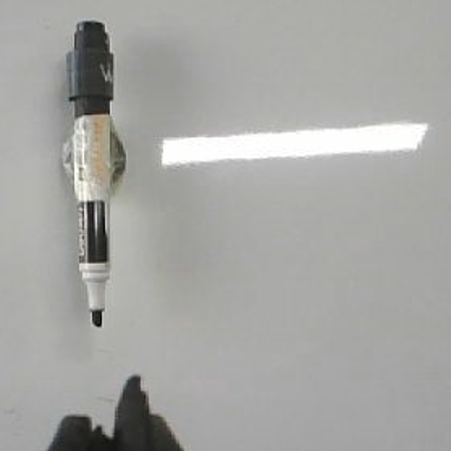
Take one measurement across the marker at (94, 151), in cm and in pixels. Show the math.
Real span ≈ 13.4 cm
Edge pixels: (94, 21), (94, 324)
Apparent span = 324 − 21 = 303 px
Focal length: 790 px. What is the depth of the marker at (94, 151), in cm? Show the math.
Distance from the camera = focal length × real span / apparent span = 790 × 13.4 / 303 = 34.9 cm
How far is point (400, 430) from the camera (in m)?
0.394
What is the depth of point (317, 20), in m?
0.369
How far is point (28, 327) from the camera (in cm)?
38.7
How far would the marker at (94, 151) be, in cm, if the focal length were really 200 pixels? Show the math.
Distance from the camera = focal length × real span / apparent span = 200 × 13.4 / 303 = 8.8 cm
